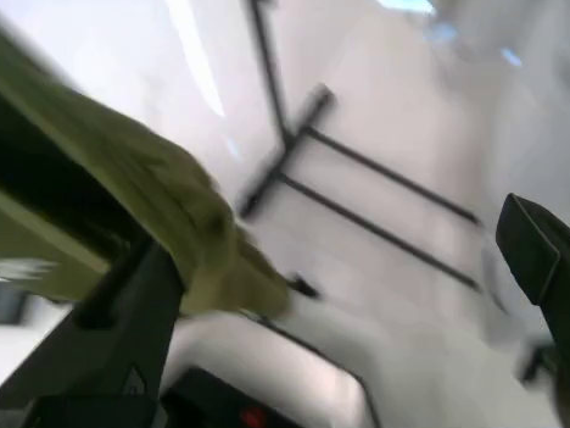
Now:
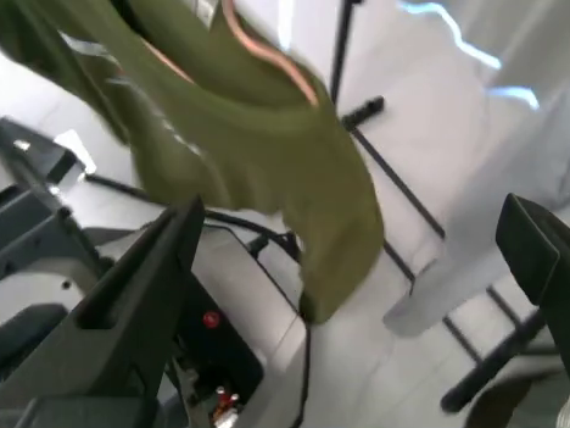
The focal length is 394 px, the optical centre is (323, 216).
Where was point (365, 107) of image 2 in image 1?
[315, 107]
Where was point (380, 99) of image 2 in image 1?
[323, 88]
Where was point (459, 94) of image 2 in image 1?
[403, 53]
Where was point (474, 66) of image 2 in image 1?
[406, 19]
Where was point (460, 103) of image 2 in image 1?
[408, 62]
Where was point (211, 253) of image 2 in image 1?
[220, 343]
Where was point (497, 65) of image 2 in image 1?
[429, 8]
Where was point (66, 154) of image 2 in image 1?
[20, 288]
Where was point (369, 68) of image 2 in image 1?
[301, 64]
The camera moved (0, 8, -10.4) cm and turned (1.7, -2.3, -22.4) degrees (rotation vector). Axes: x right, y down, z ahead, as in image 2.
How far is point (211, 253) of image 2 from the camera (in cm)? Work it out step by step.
In image 1: (220, 343)
Lens distortion: small
Corrected for the turn = (220, 343) rotated by (-1.7, 2.3, 22.4) degrees = (193, 308)
Disparity in y = 308 - 253 = 55 px
Pixels from centre = 308 - 216 = 92 px
Depth = (focal length · move down - pixels from centre · move ahead) / disparity = (394 · 8 - 92 · (-10.4)) / 55 = (3152 - (-956.8)) / 55 = 4108.8 / 55 = 74.7 cm
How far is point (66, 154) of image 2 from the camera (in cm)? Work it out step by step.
In image 1: (20, 288)
Lens distortion: too large to triangulate
Depth by eye ≈ 97.5 cm
